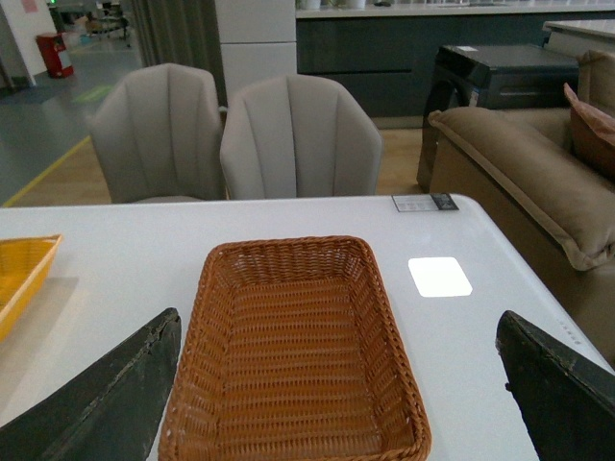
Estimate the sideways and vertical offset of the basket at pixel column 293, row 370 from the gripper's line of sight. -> 2.6 cm to the left, 30.4 cm down
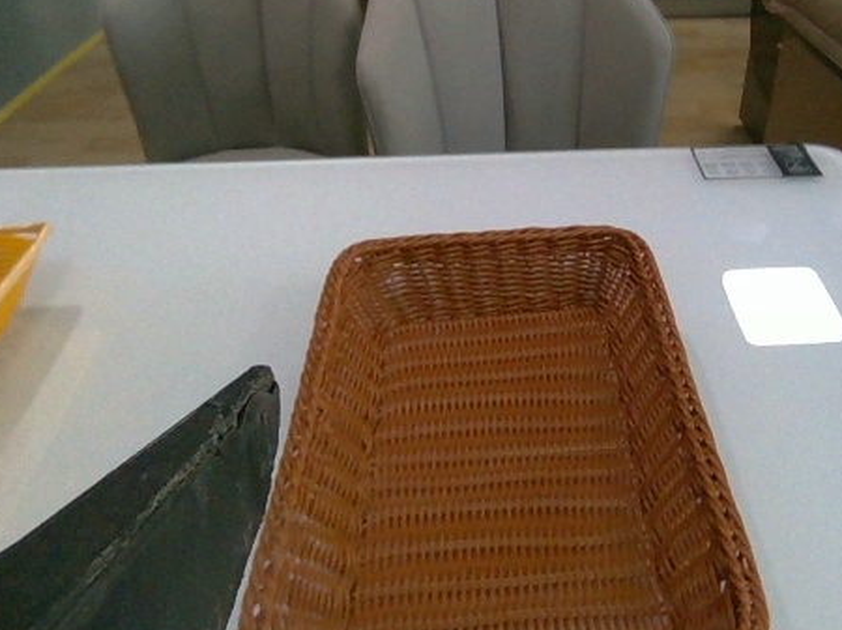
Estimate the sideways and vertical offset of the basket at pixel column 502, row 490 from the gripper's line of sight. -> 2.3 cm to the left, 30.4 cm down
